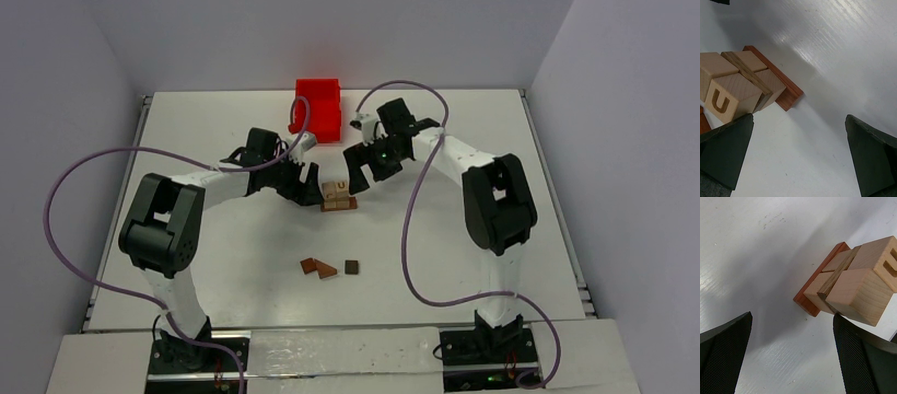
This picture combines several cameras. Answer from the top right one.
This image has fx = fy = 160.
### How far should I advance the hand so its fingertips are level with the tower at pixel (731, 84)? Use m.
The tower at pixel (731, 84): 0.009 m.

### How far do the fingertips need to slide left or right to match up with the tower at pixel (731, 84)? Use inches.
It's 2.1 in left.

